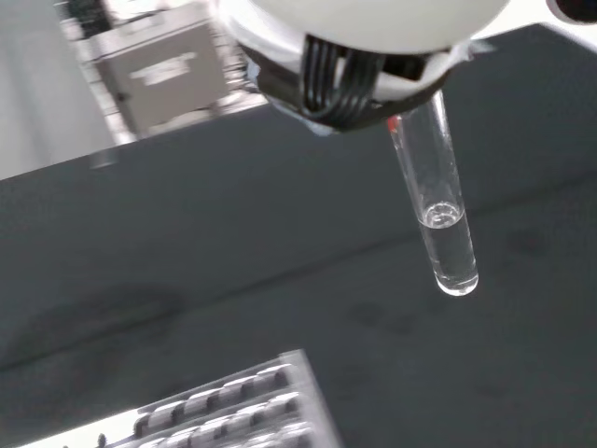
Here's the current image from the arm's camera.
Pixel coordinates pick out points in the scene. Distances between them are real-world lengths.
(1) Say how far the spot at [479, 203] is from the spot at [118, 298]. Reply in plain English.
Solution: About 37.3 cm apart.
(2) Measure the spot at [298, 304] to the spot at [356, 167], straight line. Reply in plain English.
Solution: Somewhere around 21.2 cm.
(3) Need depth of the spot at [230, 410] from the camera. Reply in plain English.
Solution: Somewhere near 37.9 cm.
